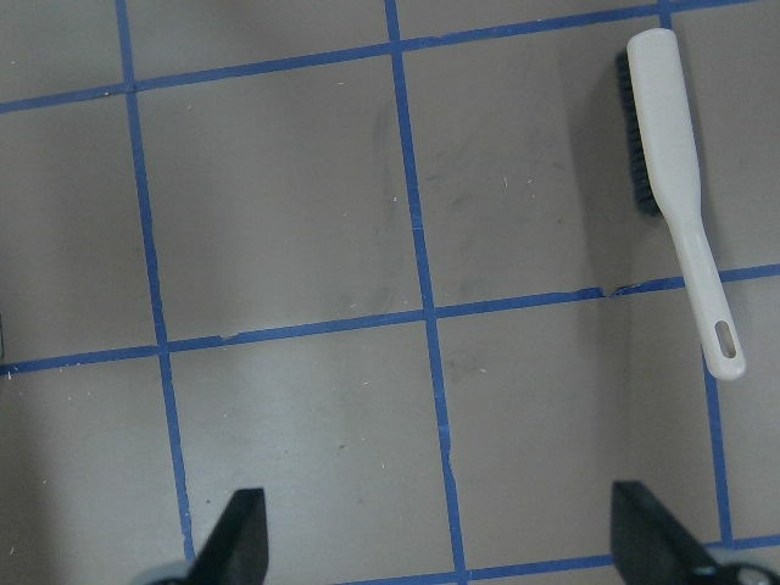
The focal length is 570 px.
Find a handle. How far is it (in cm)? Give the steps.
Position in the image: (724, 356)
Edge pixels: (687, 222), (730, 379)
Size in pixels = sqrt((730 - 687)**2 + (379 - 222)**2) = 163 px
Actual size ~ 12.1 cm
Distance from the camera = focal length * actual size / size in pixels = 570 * 12.1 / 163 = 42.3 cm
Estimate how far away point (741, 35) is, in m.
0.486
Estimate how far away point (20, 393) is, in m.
0.521
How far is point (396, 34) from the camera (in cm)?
49.8
